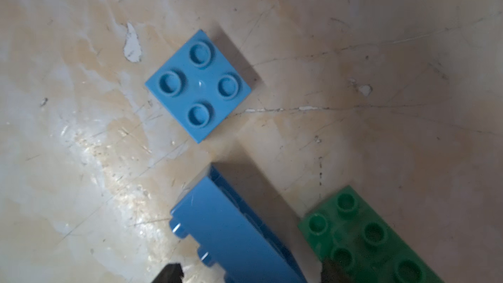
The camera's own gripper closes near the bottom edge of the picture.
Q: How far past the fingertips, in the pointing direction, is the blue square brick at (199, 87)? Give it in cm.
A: ~3.6 cm
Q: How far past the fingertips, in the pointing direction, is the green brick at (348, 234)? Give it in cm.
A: ~1.5 cm
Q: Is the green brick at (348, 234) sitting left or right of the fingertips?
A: right
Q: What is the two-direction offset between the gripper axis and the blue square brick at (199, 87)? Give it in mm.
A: left by 21 mm, then up by 64 mm
